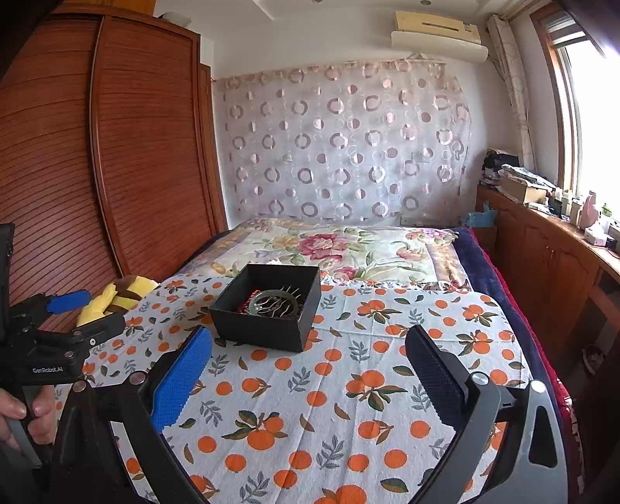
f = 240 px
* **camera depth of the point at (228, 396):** 23.0 cm
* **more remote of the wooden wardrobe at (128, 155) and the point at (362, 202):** the point at (362, 202)
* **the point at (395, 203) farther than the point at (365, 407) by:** 179.3 cm
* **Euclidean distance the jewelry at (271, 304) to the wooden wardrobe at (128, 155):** 94.8 cm
